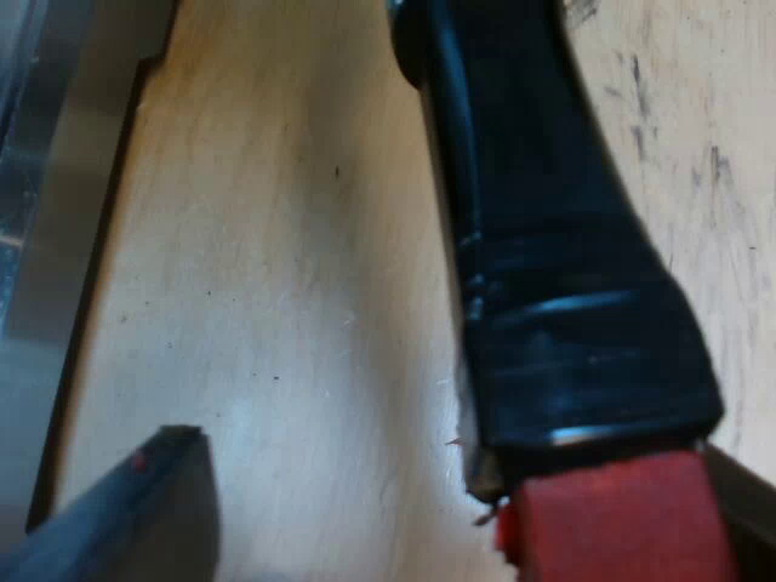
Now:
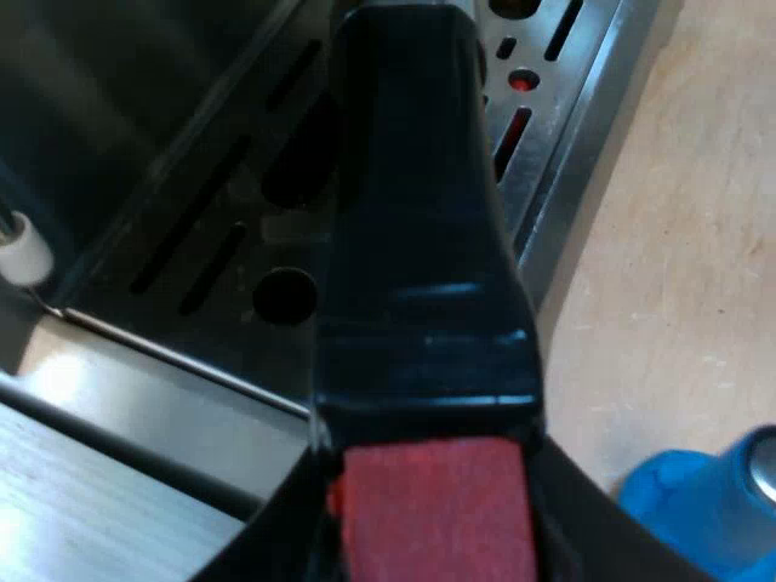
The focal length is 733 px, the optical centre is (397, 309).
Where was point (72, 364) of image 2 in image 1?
out of view
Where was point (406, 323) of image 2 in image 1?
moved
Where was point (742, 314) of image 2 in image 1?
[299, 376]
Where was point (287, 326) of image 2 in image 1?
out of view
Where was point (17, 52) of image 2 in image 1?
out of view
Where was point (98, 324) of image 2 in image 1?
out of view
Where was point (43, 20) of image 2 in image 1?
out of view
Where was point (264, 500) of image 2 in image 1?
on the gripper
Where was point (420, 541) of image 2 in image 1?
moved
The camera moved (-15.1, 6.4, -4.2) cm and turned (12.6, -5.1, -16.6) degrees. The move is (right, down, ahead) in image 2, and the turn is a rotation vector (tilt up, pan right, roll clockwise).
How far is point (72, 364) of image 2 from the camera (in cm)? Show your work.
In image 1: out of view, so can't triangulate
Depth by eye ≈ 19.9 cm
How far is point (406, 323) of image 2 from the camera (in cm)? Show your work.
In image 1: it moved, so can't triangulate
Depth by eye ≈ 8.3 cm
